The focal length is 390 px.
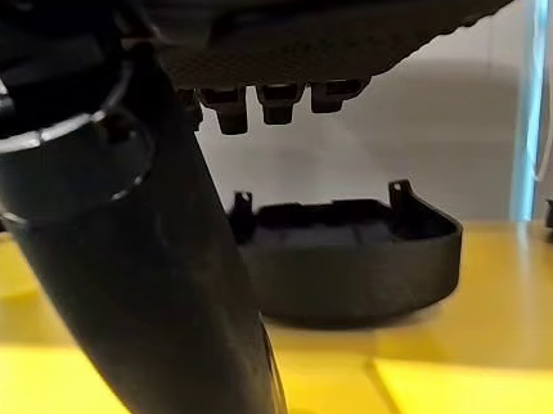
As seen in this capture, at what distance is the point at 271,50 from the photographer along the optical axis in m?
0.063

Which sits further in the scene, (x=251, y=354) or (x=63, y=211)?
(x=251, y=354)

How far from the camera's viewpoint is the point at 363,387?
0.476 feet

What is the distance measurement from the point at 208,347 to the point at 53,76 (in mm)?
44

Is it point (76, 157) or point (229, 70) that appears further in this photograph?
point (229, 70)

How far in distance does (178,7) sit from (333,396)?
13.5cm

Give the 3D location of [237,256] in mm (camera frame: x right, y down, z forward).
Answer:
(-7, 8, 64)

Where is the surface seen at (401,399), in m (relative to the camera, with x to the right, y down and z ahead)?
(0.044, 0.068, 0.140)

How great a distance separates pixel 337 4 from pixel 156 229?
37 millimetres

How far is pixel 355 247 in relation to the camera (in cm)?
17.4

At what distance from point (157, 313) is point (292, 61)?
47 millimetres

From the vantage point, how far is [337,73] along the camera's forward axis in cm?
7.3

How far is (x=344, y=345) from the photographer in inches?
6.94

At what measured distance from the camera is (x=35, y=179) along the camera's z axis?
0.148ft

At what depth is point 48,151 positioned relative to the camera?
0.044 m

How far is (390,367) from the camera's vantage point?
0.158m

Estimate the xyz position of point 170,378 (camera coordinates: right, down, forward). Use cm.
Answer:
(-1.7, 2.7, 5.9)

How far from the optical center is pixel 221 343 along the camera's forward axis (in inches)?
2.39

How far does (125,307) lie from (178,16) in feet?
0.131
